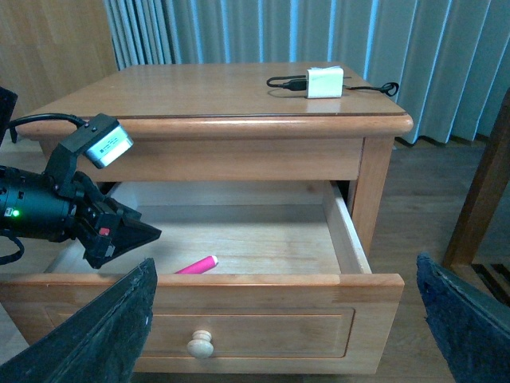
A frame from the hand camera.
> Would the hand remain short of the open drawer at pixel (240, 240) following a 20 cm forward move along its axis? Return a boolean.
true
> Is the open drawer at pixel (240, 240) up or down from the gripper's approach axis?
down
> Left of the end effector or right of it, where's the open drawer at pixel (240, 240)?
left
